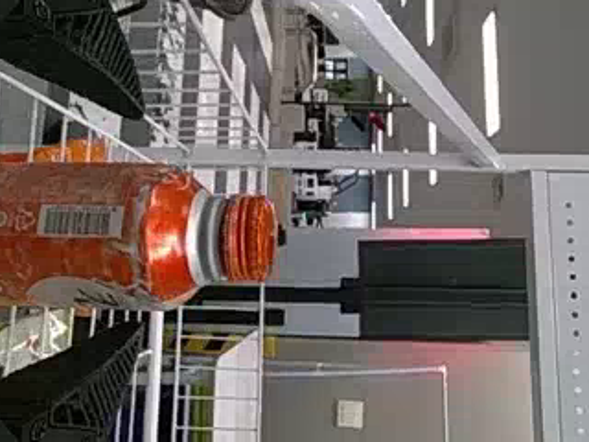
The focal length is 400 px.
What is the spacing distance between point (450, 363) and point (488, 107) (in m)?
2.949

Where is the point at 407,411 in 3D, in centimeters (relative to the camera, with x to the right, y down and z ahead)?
(52.1, 87.8, 182.0)

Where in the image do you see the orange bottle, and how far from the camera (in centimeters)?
(87, 236), 14.6 centimeters

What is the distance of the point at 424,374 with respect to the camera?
181.9cm

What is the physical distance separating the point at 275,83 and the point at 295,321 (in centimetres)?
494.4

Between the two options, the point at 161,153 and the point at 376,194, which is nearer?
the point at 161,153

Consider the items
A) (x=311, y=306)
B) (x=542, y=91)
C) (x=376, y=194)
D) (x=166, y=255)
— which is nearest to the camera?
(x=166, y=255)

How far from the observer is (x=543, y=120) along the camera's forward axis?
9.620ft

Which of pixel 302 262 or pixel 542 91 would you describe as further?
pixel 542 91

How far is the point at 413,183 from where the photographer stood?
6.610m

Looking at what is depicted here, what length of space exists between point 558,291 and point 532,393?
0.092 m

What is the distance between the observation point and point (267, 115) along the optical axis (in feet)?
19.676

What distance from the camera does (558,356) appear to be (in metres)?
0.338

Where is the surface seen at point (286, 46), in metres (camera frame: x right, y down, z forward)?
(-0.136, -2.893, 6.593)

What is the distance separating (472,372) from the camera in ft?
5.905

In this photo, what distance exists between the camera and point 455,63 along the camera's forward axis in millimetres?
4948

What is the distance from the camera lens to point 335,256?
191.9 cm

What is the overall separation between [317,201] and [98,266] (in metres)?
8.099
